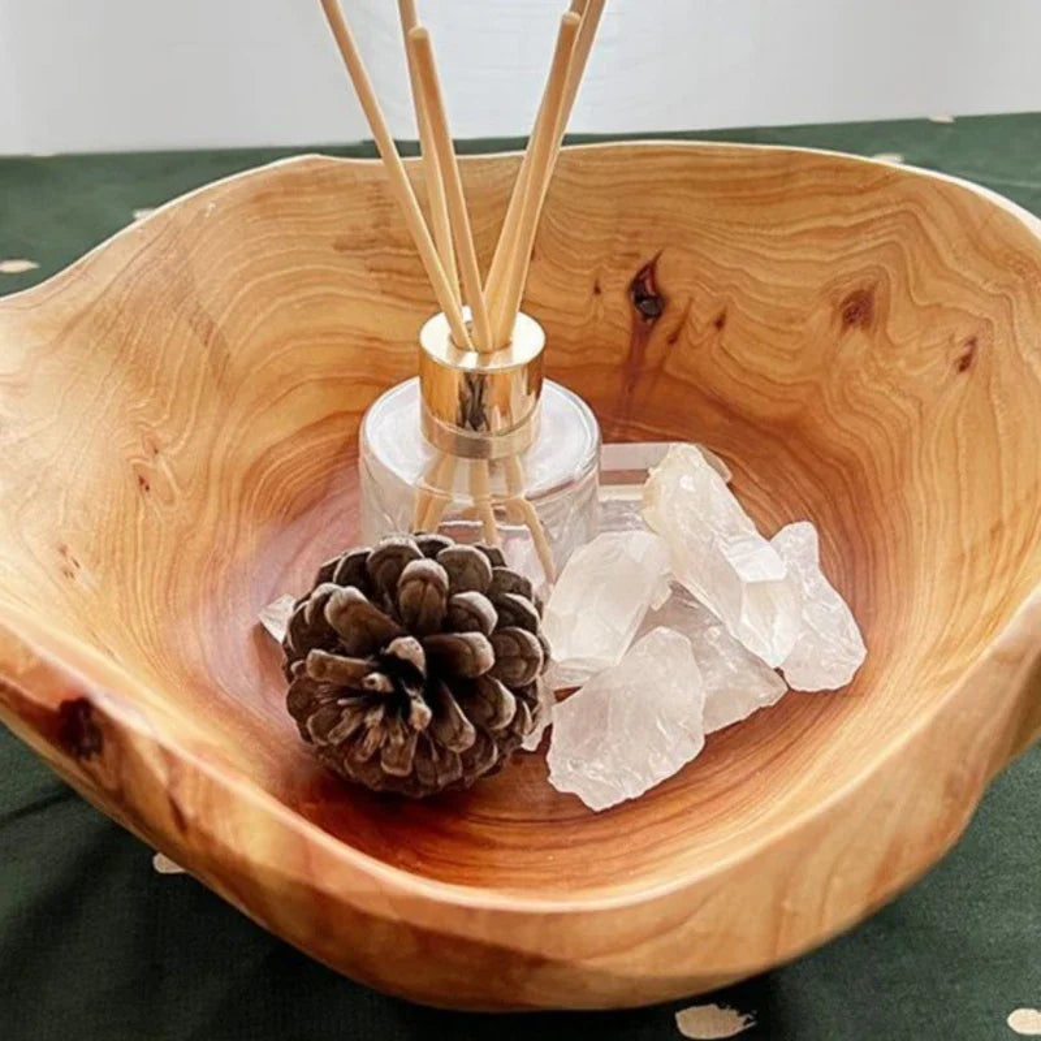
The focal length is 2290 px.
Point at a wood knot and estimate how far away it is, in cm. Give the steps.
Position in the image: (647, 293)
Endpoints: (647, 262), (648, 324)
Apparent size = √((648 − 647)² + (324 − 262)²) = 62 px
Physical size ≈ 1.8 cm
Distance = focal length × physical size / apparent size = 2290 × 1.8 / 62 = 66.5 cm
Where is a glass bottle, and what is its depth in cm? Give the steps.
Position in the image: (484, 452)
Endpoints: (378, 400), (596, 512)
Apparent size = √((596 − 378)² + (512 − 400)²) = 245 px
Physical size ≈ 6.3 cm
Distance = focal length × physical size / apparent size = 2290 × 6.3 / 245 = 58.9 cm
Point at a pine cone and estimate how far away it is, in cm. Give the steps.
Position in the image: (415, 662)
Endpoints: (301, 730), (535, 597)
Apparent size = √((535 − 301)² + (730 − 597)²) = 269 px
Physical size ≈ 6.0 cm
Distance = focal length × physical size / apparent size = 2290 × 6.0 / 269 = 51.1 cm
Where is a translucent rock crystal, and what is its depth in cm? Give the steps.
Position in the image: (721, 553)
Endpoints: (661, 462), (786, 655)
Apparent size = √((786 − 661)² + (655 − 462)²) = 230 px
Physical size ≈ 5.7 cm
Distance = focal length × physical size / apparent size = 2290 × 5.7 / 230 = 56.8 cm
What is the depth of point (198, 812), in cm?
44.0
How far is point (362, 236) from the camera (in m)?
0.649
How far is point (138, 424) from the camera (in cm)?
59.4
